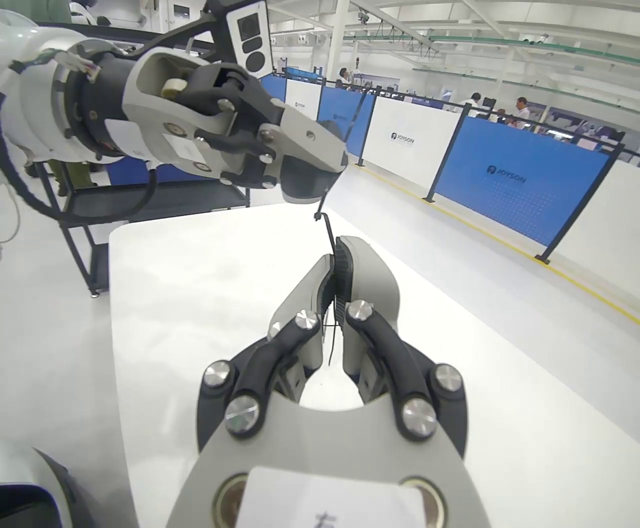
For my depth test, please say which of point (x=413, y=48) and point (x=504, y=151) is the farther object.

Point (x=413, y=48).

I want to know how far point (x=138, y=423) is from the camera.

0.26 meters.

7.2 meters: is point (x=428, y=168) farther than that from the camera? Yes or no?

No.

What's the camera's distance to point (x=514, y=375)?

0.40 meters.

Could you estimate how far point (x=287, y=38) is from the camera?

4.98 meters.

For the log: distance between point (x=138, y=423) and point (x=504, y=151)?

3.10 meters.

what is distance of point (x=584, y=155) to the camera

1.89 meters.

